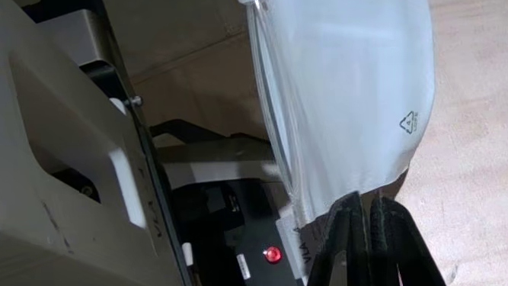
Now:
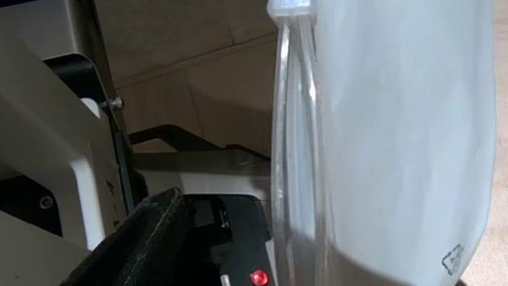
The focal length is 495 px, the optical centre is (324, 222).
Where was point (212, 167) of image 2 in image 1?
[220, 155]
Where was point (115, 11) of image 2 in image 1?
[111, 15]
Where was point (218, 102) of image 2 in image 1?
[217, 94]
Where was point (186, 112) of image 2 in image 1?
[188, 106]
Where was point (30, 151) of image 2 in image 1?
[77, 145]
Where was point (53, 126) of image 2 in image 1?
[95, 122]
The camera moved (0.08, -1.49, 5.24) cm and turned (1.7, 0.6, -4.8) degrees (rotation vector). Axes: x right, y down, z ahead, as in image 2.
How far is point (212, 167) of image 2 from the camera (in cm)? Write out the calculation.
Match in image 1: (220, 155)
Lens distortion: small
Without the rotation = (220, 155) rotated by (-1.7, -0.6, 4.8) degrees = (220, 161)
Parallax in x = 220 - 212 = 8 px, too small to triangulate
Estimated depth ≈ 75.7 cm
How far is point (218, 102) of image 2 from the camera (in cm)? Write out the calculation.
Match in image 1: (217, 94)
Lens distortion: small
Without the rotation = (217, 94) rotated by (-1.7, -0.6, 4.8) degrees = (223, 101)
Parallax in x = 223 - 218 = 5 px, too small to triangulate
Estimated depth ≈ 103.8 cm
